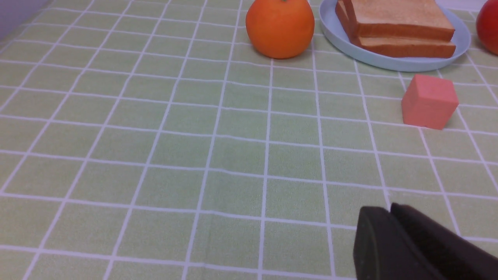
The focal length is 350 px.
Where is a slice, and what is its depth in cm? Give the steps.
Position in the image: (400, 18)
Edges: (348, 16), (449, 21)
Span in pixels = √((449 − 348)² + (21 − 16)²) = 101 px
True span ≈ 11.7 cm
Depth = focal length × true span ÷ span in pixels = 350 × 11.7 ÷ 101 = 40.5 cm
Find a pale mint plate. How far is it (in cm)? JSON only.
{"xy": [405, 64], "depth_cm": 38.7}
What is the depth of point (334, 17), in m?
0.463
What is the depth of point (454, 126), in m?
0.341
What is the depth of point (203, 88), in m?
0.354
